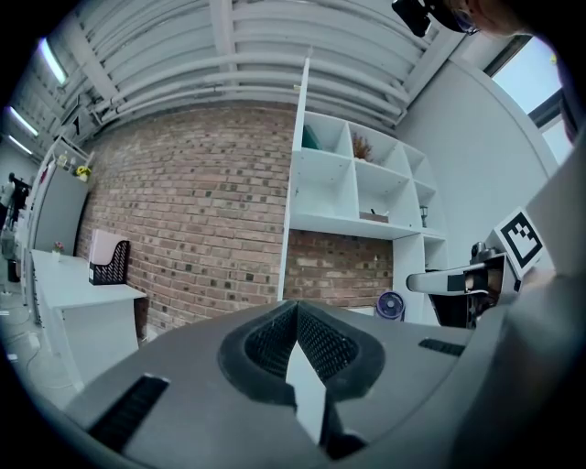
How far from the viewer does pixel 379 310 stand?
1.935 ft

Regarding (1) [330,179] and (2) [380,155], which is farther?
(2) [380,155]

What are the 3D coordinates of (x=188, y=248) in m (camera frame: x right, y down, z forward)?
(-0.633, 0.098, 0.698)

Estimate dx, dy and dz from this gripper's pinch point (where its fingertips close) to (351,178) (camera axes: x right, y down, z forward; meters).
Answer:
(0.258, -0.311, 0.499)

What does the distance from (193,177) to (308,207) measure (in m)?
0.805

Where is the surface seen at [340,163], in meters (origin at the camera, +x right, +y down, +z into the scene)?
(0.228, -0.348, 0.642)

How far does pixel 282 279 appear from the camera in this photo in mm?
455

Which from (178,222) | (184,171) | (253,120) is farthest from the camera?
(253,120)

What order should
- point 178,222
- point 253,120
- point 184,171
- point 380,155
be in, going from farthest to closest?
point 253,120 → point 380,155 → point 184,171 → point 178,222

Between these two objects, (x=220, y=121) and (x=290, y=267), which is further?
(x=220, y=121)

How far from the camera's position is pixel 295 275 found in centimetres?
75.6

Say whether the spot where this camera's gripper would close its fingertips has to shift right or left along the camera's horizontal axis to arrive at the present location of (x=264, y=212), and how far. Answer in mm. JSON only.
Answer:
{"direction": "left", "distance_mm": 192}

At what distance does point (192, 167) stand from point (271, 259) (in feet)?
2.829

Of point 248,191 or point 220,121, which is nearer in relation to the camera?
point 248,191

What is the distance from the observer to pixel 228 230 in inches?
29.69

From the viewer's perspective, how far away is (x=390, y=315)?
1.841 ft

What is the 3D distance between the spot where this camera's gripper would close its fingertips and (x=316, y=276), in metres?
0.700

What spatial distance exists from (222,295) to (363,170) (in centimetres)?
103.2

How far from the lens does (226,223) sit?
76.0 centimetres

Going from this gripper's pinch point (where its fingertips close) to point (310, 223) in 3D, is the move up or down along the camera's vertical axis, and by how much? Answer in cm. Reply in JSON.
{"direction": "up", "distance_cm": 9.2}

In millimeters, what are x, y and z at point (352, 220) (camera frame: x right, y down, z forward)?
(234, -48, 536)

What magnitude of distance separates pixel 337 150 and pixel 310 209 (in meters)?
0.441

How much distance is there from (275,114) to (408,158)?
1.170m

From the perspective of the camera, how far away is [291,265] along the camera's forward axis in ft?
2.509

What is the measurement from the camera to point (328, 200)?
31.55 inches

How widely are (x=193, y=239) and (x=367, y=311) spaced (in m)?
1.106

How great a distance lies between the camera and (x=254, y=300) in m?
0.696
